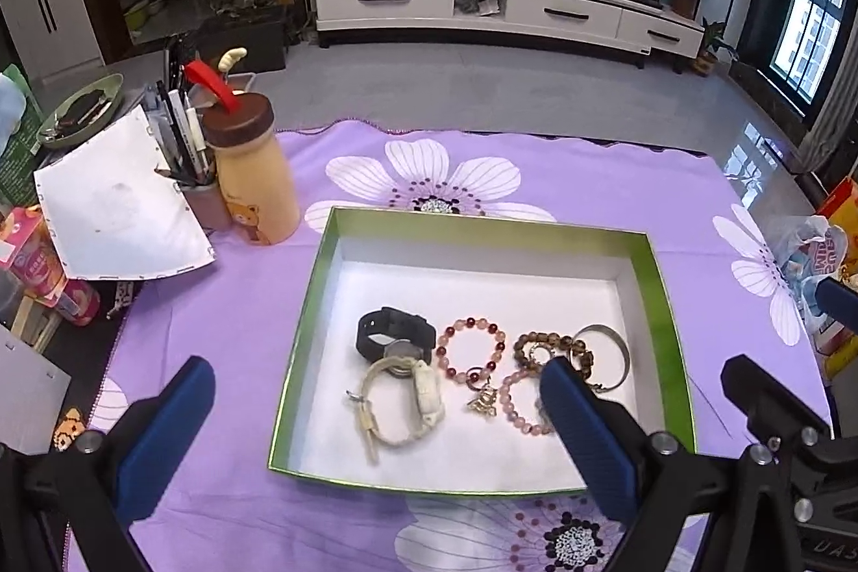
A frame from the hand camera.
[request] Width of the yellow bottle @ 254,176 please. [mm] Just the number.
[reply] 67
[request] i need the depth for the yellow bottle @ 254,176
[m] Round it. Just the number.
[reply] 0.33
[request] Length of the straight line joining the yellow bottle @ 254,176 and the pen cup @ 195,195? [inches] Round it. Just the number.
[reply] 3
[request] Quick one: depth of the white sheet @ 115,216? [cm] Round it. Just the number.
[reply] 33
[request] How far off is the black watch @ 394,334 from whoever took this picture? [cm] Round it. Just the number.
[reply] 26
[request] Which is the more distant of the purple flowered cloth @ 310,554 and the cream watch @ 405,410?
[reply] cream watch
